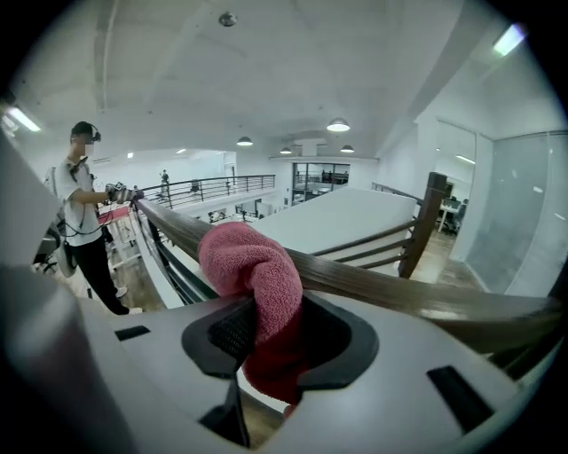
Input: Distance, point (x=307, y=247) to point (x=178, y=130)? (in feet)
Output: About 17.7 feet
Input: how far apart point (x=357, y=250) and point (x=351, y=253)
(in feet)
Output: About 0.3 feet
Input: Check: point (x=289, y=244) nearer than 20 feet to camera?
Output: Yes
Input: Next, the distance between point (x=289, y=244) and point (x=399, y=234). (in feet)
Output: About 5.0 feet
